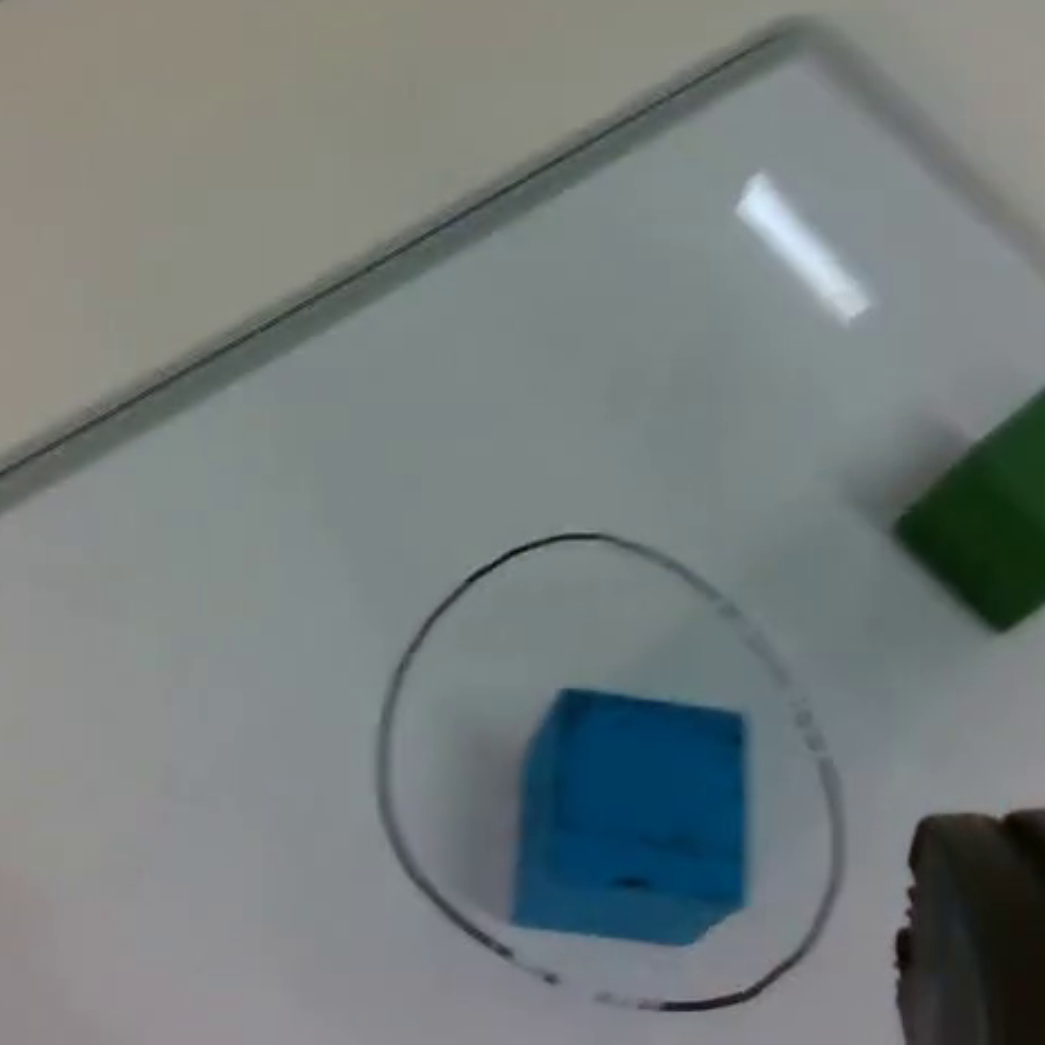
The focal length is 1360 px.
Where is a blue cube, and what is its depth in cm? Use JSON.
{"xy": [633, 847], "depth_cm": 32.7}
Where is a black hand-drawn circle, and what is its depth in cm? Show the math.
Pixel: (480, 669)
Endpoints: (431, 615), (802, 955)
Size in the image = √((802 - 431)² + (955 - 615)²) = 503 px
Real size ≈ 14.0 cm
Distance from the camera = focal length × real size / size in the image = 1360 × 14.0 / 503 = 37.9 cm
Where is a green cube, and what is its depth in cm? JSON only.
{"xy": [1034, 500], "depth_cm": 39.7}
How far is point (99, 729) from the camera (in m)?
0.374
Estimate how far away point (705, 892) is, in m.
0.325
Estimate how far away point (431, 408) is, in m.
0.436
